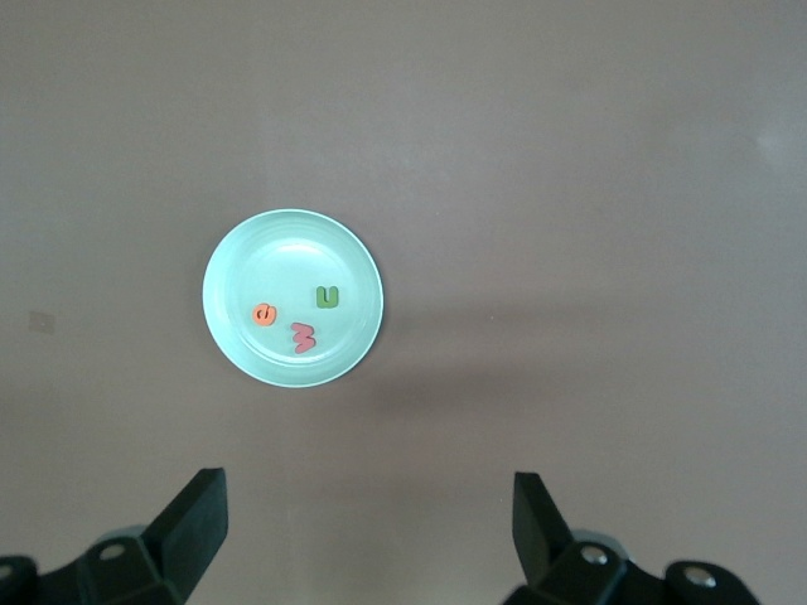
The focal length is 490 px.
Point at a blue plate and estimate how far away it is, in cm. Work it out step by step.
Location: (293, 295)
Edges: (203, 298), (382, 298)
Size in pixels = 382 − 203 = 179 px
Physical size ≈ 19.7 cm
Depth = focal length × physical size / size in pixels = 490 × 19.7 / 179 = 53.9 cm
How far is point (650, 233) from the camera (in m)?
0.539
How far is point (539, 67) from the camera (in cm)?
51.5
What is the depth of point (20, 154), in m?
0.539
